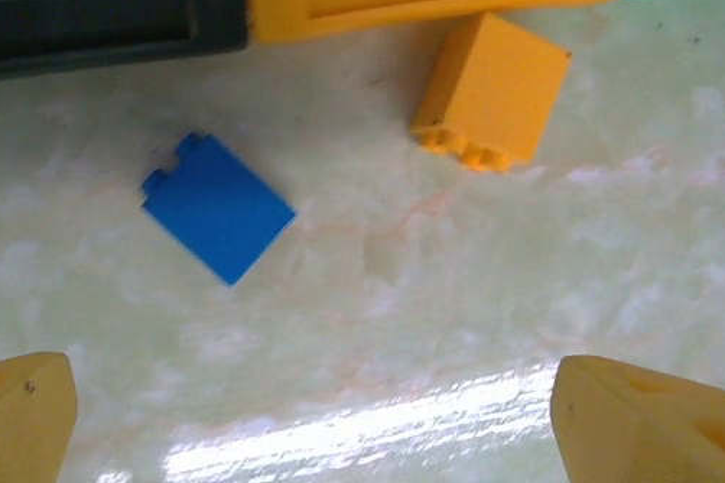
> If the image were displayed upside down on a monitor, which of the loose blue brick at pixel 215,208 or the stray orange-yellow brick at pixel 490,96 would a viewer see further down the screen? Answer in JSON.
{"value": "the stray orange-yellow brick"}
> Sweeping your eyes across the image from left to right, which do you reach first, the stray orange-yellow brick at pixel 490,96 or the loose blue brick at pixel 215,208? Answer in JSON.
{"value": "the loose blue brick"}
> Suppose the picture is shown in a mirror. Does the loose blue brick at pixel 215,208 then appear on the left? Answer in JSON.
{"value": "no"}
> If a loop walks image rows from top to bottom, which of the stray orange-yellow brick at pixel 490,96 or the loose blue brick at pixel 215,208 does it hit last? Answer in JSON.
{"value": "the loose blue brick"}
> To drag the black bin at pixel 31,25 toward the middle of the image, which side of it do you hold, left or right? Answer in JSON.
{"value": "right"}
